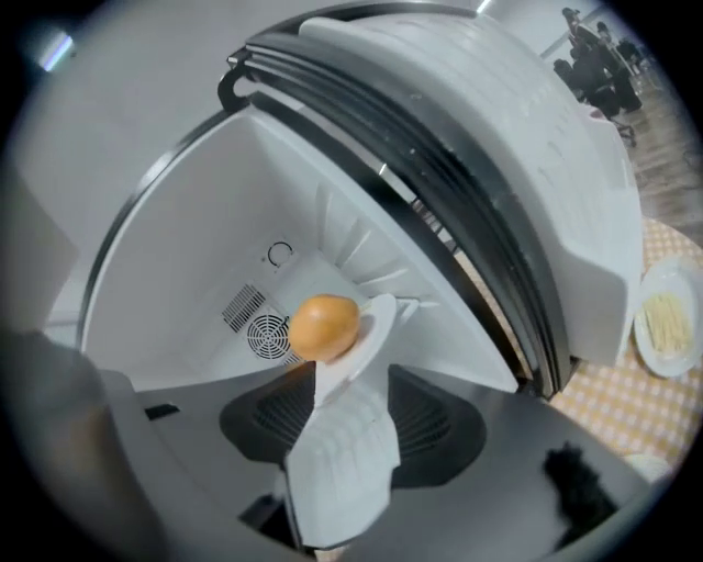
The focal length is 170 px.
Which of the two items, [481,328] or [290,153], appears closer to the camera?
[290,153]

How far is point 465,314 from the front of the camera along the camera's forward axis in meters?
0.130

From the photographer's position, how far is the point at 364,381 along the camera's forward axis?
297mm

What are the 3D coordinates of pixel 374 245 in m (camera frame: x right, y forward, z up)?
(0.018, 0.142, 0.031)

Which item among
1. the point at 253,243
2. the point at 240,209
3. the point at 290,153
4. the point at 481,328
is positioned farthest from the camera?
the point at 253,243

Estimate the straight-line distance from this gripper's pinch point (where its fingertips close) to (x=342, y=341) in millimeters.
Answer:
44

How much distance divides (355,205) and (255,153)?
121mm

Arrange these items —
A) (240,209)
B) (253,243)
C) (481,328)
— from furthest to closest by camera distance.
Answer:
(253,243) → (240,209) → (481,328)

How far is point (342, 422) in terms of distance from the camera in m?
0.272

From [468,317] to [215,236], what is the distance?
29.7cm

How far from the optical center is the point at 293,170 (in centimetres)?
12.8

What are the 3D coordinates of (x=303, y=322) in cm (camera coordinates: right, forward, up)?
(-4.7, 15.1, -3.9)

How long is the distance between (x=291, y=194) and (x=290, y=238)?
12.7 centimetres

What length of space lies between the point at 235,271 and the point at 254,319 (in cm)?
9.3

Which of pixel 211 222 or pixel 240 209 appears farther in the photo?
pixel 240 209

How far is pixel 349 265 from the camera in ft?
0.782

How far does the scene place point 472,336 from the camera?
13.9 centimetres

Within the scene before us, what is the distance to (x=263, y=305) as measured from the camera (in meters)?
0.277

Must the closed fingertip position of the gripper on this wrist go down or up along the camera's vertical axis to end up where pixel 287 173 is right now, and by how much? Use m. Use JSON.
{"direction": "up", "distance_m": 0.159}

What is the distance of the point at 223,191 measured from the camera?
13.6cm

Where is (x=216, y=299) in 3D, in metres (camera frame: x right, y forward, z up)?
(-0.246, 0.249, -0.033)

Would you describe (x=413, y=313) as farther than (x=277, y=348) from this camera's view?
No

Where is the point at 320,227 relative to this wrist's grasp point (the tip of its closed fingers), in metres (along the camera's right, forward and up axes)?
(-0.034, 0.093, 0.120)

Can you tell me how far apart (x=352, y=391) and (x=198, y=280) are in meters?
0.330

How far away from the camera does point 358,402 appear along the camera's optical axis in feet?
0.948

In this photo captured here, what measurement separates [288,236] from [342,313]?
215 millimetres

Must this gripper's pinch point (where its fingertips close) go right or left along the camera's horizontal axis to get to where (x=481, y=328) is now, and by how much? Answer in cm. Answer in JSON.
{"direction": "right", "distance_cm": 13.1}
